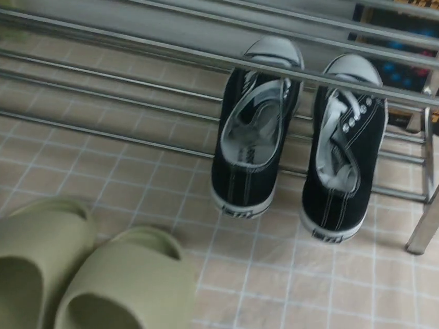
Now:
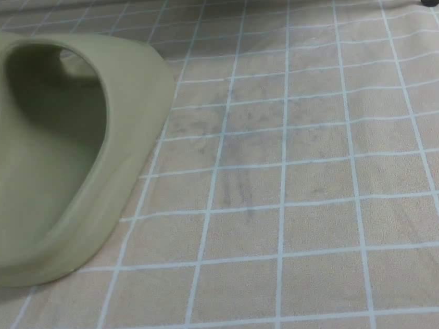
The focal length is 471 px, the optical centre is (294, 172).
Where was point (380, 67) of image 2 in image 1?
[358, 323]
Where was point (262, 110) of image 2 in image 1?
out of view
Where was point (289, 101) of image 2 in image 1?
out of view
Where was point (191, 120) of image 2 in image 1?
out of view
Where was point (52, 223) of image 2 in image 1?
out of view
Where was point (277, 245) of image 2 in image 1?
out of view
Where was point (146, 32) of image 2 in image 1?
[177, 197]
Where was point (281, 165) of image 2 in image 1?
out of view
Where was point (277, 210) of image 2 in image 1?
out of view
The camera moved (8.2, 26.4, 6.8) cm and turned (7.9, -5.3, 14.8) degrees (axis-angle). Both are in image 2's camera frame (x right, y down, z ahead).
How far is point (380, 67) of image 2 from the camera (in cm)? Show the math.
Match in image 1: (358, 323)
Lens distortion: small
Without the rotation = (358, 323) rotated by (-7.9, 5.3, -14.8) degrees = (456, 372)
Parallax in y = 372 − 67 = 305 px
Pixels from centre = 372 − 172 = 200 px
Depth = (focal length × move down − pixels from centre × move ahead) / parallax = (471 × 26.4 − 200 × 6.8) / 305 = (12434.4 − 1360) / 305 = 11074.4 / 305 = 36.3 cm
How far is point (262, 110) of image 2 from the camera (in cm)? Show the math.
Match in image 1: out of view, so can't triangulate
Depth by eye ≈ 34.5 cm
